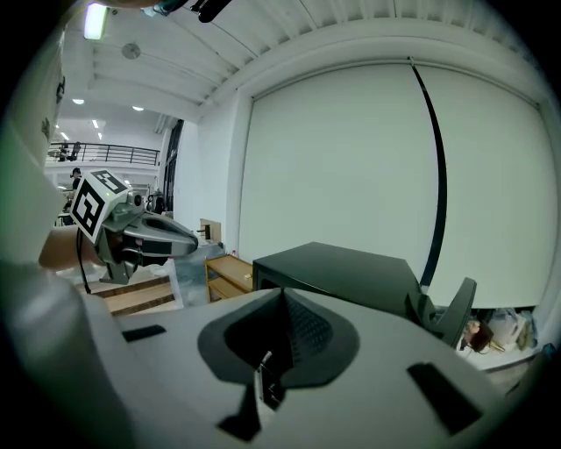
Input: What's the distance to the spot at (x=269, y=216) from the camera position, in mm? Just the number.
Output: 1298
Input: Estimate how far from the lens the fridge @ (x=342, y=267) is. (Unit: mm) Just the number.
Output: 329
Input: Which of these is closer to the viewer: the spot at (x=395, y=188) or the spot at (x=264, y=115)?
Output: spot at (x=395, y=188)
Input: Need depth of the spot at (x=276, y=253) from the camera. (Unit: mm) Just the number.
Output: 414
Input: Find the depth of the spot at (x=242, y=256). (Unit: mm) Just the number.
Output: 1563
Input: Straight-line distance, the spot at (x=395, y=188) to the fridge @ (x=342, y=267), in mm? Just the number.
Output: 810
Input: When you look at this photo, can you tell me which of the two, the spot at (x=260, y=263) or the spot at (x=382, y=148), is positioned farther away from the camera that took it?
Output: spot at (x=382, y=148)
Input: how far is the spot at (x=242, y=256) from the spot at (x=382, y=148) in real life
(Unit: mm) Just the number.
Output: 1730
